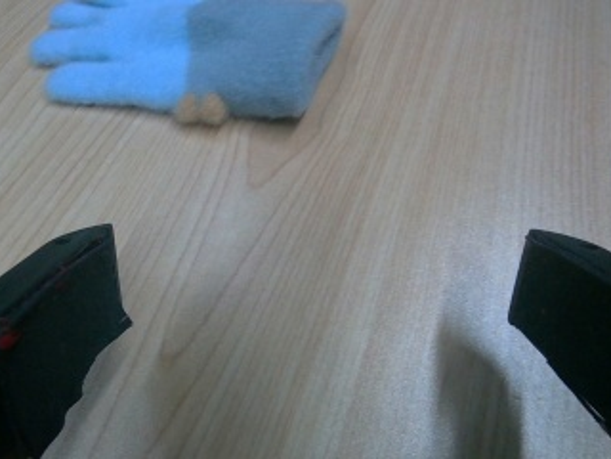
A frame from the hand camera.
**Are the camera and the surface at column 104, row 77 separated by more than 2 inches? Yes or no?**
yes

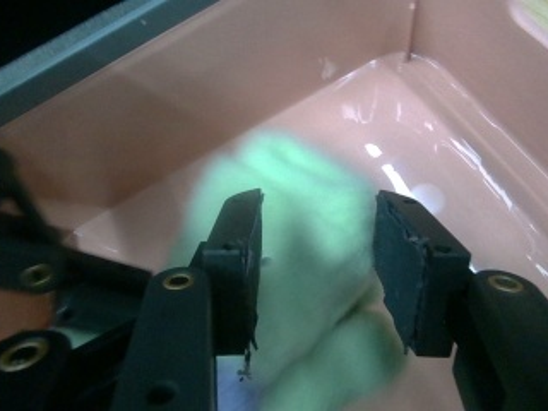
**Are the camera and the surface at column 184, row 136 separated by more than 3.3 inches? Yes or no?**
yes

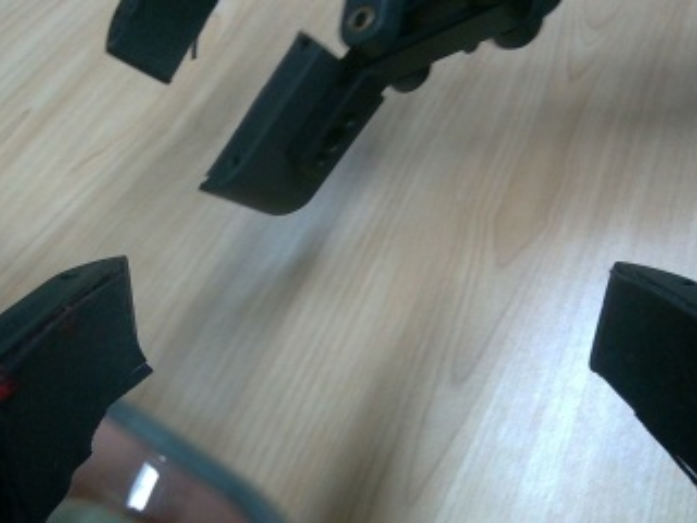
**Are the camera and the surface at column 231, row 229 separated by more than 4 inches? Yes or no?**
yes

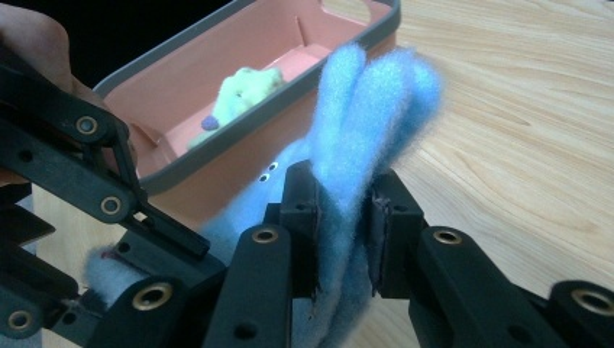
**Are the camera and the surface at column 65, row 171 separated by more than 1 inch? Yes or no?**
yes

